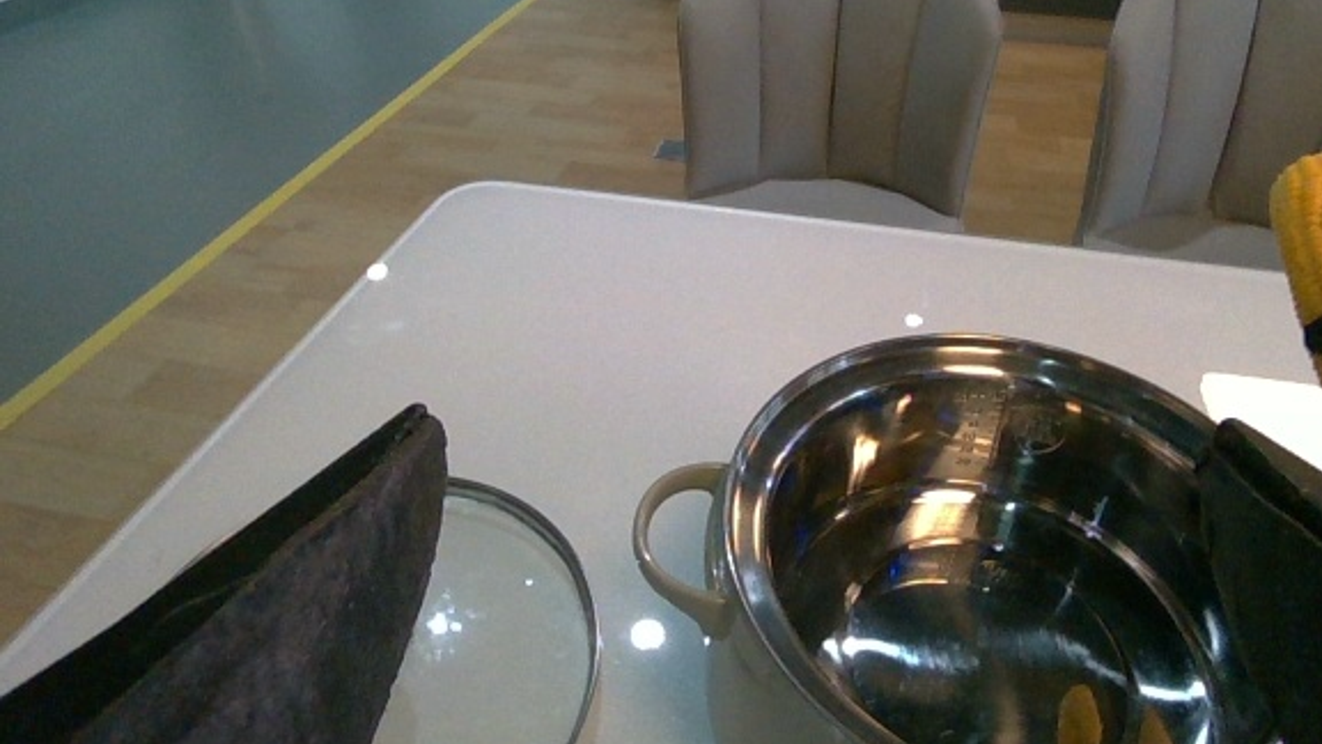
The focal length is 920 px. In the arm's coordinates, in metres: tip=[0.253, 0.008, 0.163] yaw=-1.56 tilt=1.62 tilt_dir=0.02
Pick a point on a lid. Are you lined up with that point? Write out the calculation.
Lid: pixel (496, 678)
Going straight down, the gripper lands: below the picture
Offset right in the picture ≈ -0.115 m
Offset up in the picture ≈ 0.222 m
Picture right, in the arm's axes = (cos(yaw), sin(yaw)) = (cos(-1.56), sin(-1.56)) = (0.011, -1.000)
Picture up, in the arm's axes = (-sin(yaw), cos(yaw)) = (1.000, 0.011)
Move = offset right × picture right + offset up × picture up = -0.115 × (0.011, -1.000) + 0.222 × (1.000, 0.011) = (0.221, 0.117) m
Target = tip + move = (0.253, 0.008) + (0.221, 0.117) = (0.474, 0.125) m
Distance to move = √(0.221² + 0.117²) = 0.250 m
Lined up (within 0.02 m)? 0.250 ≥ 0.02, so no
